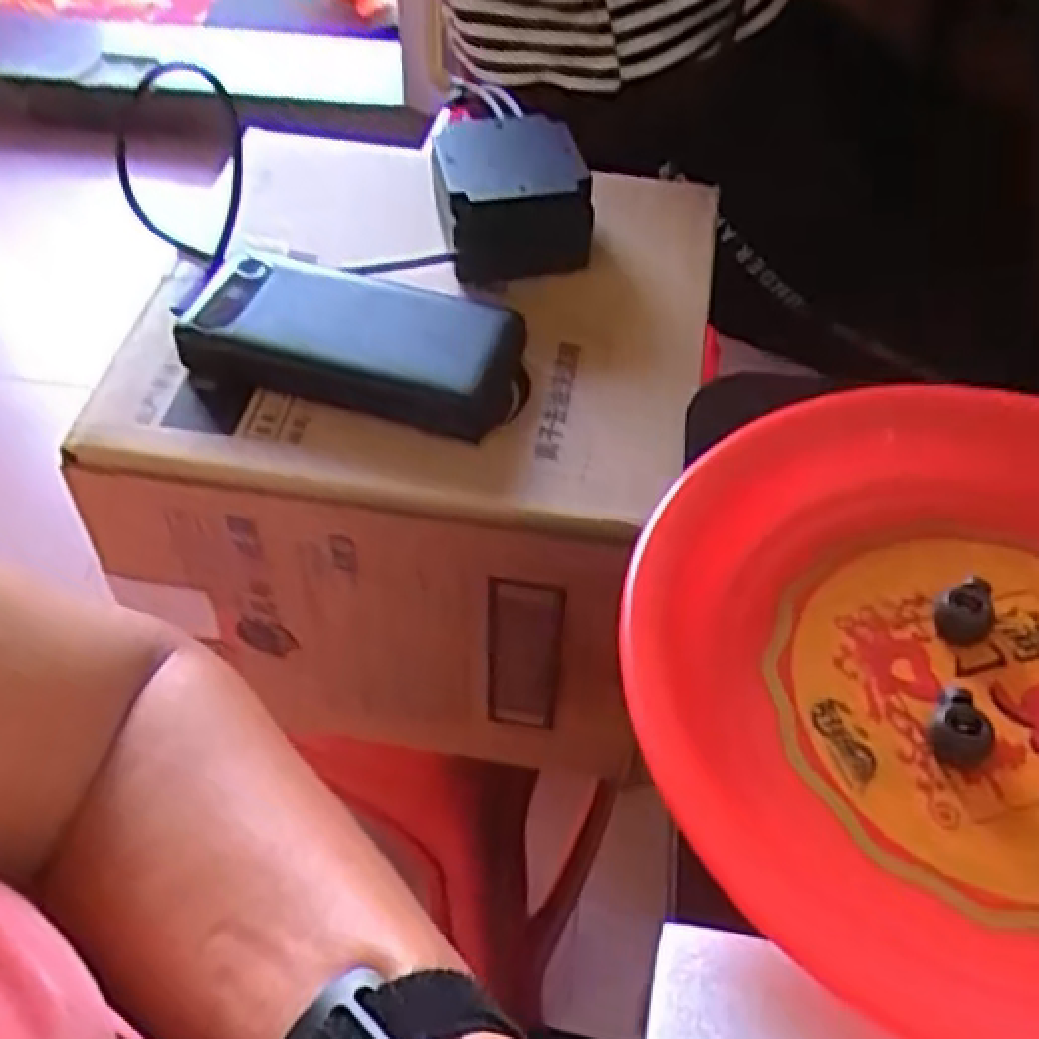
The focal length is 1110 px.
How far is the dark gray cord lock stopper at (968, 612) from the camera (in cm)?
34.5
